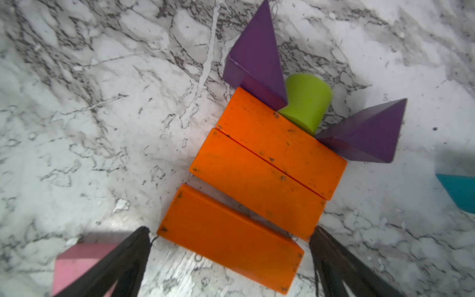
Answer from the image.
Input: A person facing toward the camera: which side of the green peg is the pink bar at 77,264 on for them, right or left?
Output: right
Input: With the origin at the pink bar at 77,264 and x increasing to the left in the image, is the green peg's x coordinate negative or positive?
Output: negative
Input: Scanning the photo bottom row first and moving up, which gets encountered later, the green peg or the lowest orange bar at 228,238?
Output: the green peg
